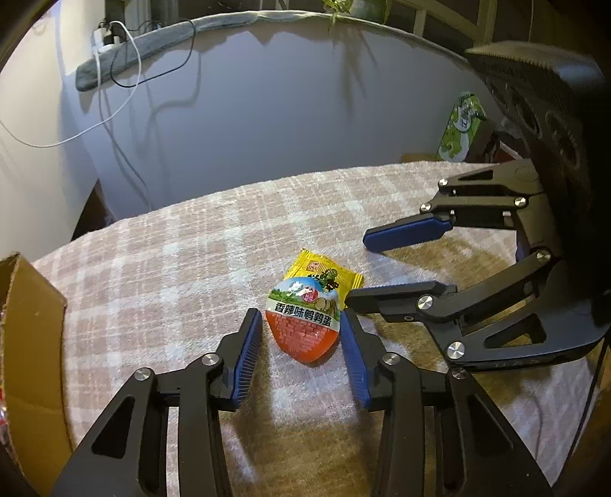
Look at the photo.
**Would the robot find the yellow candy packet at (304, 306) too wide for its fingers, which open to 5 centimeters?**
no

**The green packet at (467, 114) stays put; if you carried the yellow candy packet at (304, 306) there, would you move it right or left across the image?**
right

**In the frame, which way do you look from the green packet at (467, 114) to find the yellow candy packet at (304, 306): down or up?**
down

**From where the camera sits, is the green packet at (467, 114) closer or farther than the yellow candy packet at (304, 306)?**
farther

